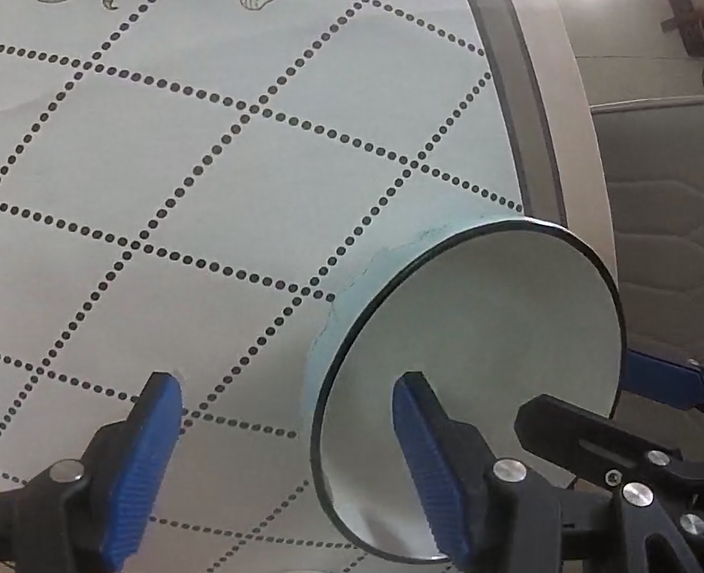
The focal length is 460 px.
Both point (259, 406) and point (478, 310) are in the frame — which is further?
point (259, 406)

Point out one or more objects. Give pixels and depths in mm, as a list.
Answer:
- table [545,110]: 181 mm
- dotted-grid cloth [101,171]: 135 mm

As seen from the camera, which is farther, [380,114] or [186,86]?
[380,114]

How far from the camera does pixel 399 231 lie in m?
0.17

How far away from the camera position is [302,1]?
0.14 metres

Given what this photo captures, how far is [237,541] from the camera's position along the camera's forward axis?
17.7 cm

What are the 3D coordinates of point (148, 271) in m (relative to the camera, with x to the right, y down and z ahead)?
(-0.069, -0.005, 0.146)

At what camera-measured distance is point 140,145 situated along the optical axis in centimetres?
13.7

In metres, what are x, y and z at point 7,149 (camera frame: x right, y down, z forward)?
(-0.119, -0.047, 0.122)

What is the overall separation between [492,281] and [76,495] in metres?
0.12

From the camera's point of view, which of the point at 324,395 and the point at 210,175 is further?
the point at 210,175

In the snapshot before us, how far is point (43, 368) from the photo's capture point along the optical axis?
0.459 ft

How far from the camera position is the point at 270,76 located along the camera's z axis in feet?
0.48

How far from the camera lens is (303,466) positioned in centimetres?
17.8

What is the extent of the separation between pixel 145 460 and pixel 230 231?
0.288ft

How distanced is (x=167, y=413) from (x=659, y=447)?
0.426ft

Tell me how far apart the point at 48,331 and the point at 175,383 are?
68 millimetres

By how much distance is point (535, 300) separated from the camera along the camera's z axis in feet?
0.46
